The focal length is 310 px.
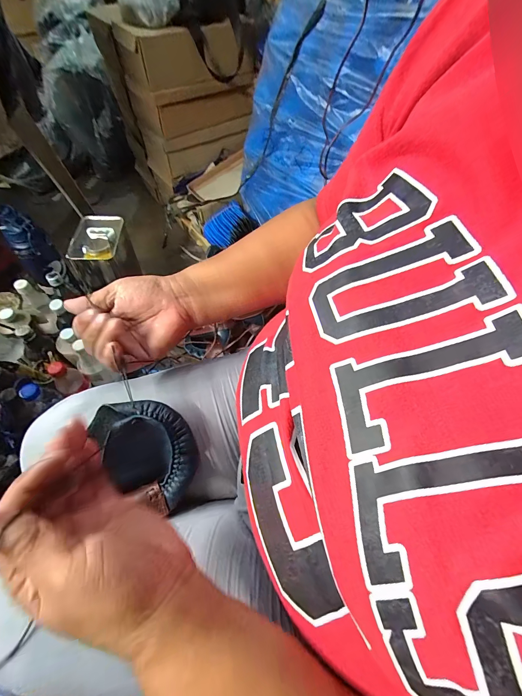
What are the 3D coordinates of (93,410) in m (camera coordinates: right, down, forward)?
(-0.171, 0.063, 0.319)

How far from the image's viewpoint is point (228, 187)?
3.291 ft

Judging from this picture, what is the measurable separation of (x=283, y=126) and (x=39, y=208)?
111.1cm

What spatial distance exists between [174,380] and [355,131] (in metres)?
0.493

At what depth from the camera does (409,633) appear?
0.367 feet

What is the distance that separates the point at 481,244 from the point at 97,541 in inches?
9.52

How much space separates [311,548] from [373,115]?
0.990 feet

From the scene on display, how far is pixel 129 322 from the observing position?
327mm

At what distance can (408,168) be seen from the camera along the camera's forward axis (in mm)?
167

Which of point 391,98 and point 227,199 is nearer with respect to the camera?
point 391,98

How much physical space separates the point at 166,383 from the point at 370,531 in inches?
10.45

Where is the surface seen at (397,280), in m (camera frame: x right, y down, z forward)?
(0.068, -0.034, 0.156)

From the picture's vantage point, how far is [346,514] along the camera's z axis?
137 mm

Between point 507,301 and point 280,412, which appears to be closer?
point 507,301

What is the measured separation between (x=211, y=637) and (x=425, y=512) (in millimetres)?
135

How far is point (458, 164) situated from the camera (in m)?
0.145

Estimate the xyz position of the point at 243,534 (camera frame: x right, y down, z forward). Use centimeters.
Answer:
(-1.6, 17.1, 28.6)

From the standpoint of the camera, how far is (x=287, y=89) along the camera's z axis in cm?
55.3

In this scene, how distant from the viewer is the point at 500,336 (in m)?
0.126

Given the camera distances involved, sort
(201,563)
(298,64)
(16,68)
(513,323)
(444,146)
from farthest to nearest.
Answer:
(16,68)
(298,64)
(201,563)
(444,146)
(513,323)

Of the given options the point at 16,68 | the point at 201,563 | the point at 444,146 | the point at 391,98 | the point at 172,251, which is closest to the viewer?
the point at 444,146

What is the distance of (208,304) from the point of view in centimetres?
33.1
